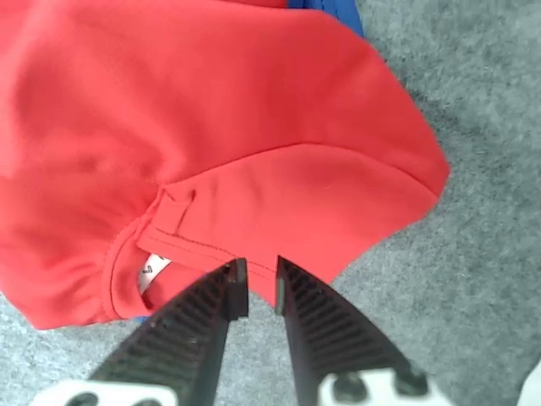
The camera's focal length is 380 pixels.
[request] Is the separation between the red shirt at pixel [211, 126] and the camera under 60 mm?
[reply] No.
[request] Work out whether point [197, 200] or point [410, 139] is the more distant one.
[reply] Point [410, 139].
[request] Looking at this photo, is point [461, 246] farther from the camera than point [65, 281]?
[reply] Yes.
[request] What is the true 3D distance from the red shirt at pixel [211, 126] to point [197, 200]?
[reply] ~31 mm.
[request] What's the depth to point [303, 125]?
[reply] ~150 mm.
